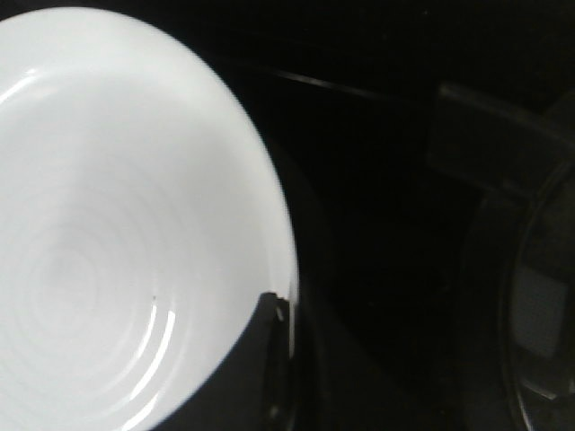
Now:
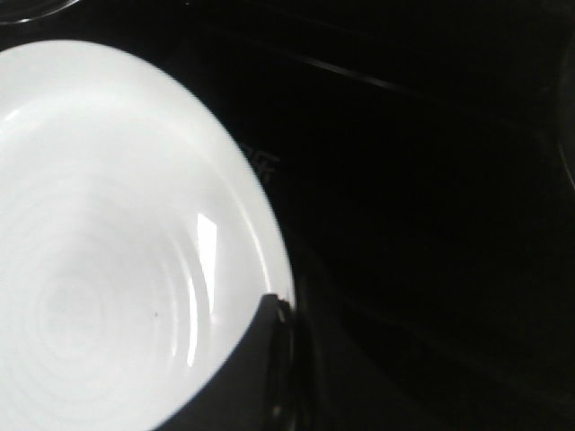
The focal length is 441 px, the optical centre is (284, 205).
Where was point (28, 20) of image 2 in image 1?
out of view
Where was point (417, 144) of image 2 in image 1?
hidden
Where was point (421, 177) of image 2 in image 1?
hidden
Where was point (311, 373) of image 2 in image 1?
on the gripper
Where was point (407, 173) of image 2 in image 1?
hidden
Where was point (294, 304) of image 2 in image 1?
on the gripper
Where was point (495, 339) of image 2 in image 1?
out of view
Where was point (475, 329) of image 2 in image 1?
out of view
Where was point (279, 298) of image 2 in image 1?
on the gripper
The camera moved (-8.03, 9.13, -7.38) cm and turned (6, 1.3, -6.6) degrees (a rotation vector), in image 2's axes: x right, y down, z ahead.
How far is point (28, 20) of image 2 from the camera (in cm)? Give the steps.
In image 1: out of view, so can't triangulate
Depth ≈ 28.5 cm
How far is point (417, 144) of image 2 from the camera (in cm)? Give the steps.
In image 1: hidden, so can't triangulate
Depth ≈ 21.0 cm
